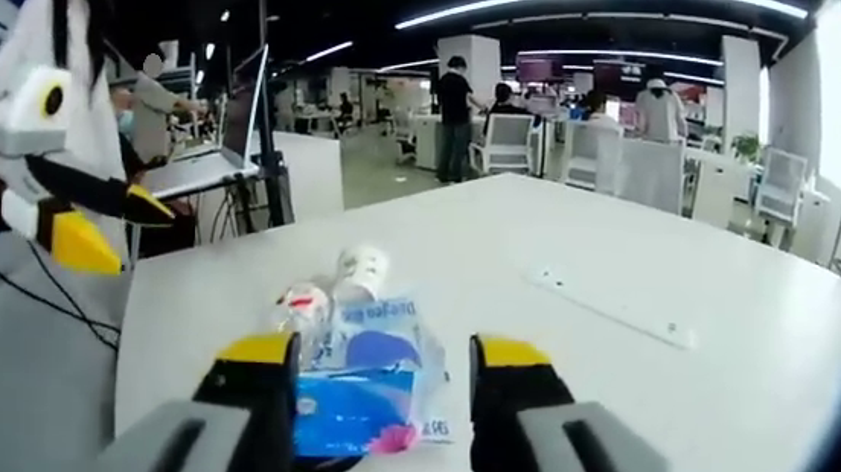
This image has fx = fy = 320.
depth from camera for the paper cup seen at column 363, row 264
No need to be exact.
41 cm
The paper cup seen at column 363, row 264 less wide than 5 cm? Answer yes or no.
no
